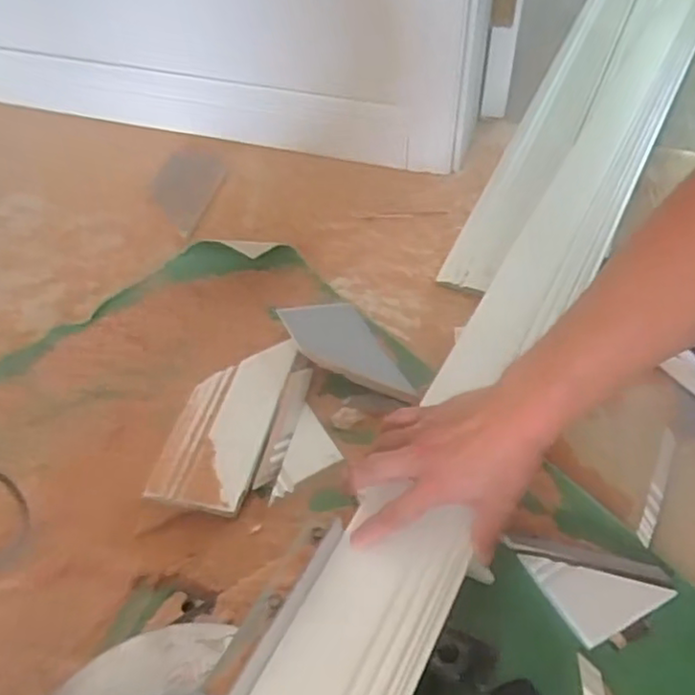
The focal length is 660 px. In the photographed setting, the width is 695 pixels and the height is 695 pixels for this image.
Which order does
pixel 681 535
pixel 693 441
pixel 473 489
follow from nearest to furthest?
pixel 473 489, pixel 681 535, pixel 693 441

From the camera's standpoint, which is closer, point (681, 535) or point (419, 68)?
point (681, 535)

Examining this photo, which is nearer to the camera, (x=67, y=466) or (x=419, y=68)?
(x=67, y=466)

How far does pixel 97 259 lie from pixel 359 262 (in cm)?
37.0

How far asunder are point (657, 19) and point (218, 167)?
36.09 inches

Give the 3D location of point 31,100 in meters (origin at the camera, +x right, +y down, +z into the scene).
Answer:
(-0.576, -0.451, 1.202)

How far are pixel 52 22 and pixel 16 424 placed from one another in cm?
69.4

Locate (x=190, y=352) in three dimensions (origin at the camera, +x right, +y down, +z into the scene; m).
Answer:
(-0.190, 0.006, 0.800)

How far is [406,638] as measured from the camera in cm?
48.5

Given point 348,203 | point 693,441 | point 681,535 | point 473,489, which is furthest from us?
point 348,203

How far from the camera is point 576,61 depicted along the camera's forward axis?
4.196 feet

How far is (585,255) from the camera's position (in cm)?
79.0

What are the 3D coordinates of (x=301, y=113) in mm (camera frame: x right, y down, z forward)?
(-76, -385, 1086)

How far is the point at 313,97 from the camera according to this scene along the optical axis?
1.04 m

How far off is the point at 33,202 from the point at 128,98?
0.26m

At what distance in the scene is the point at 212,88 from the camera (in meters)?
1.07

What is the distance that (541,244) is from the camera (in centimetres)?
79.3

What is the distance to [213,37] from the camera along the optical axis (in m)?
1.01

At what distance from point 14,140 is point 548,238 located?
90.1cm

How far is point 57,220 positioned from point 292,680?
779 mm

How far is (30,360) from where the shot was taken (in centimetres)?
79.6

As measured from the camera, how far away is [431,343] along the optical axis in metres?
0.80

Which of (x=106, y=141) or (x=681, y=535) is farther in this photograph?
(x=106, y=141)
